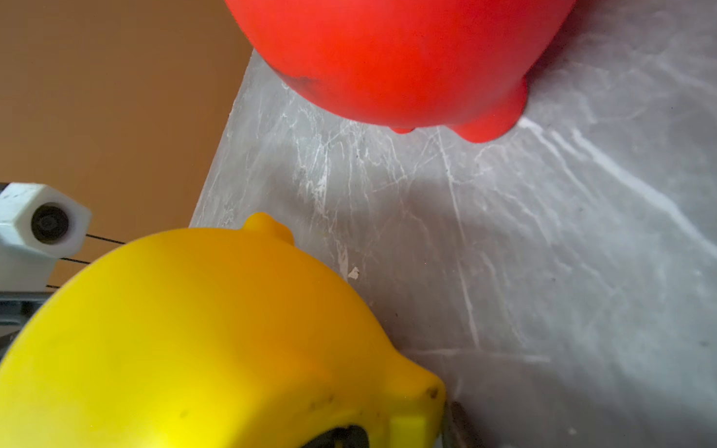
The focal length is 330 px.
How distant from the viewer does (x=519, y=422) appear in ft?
0.264

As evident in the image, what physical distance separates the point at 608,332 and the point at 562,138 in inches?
2.08

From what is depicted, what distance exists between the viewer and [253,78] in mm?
432

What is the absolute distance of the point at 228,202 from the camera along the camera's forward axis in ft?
1.175

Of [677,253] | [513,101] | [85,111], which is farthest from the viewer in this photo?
[85,111]

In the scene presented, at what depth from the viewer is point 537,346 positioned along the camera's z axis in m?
0.082

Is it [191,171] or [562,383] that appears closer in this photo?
[562,383]

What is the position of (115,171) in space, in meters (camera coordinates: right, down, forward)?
(-0.319, -0.064, 0.471)

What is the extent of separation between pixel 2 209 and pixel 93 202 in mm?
334

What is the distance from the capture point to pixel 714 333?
0.057 metres

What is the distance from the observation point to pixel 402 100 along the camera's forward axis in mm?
84

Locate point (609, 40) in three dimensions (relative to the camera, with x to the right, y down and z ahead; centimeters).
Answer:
(7.4, -5.0, 9.0)

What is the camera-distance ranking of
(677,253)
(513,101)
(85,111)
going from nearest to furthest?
(677,253)
(513,101)
(85,111)

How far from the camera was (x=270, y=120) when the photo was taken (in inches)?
12.80

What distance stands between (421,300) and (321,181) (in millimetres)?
113

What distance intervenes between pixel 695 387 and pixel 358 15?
97 mm

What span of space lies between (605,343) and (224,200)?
1.203 feet

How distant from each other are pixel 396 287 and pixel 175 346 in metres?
0.082

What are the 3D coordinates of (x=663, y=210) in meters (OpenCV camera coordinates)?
(0.071, -0.003, 0.069)

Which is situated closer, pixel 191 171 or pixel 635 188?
pixel 635 188

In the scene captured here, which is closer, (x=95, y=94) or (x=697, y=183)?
(x=697, y=183)

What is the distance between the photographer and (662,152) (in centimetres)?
7.2

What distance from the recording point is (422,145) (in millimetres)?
142
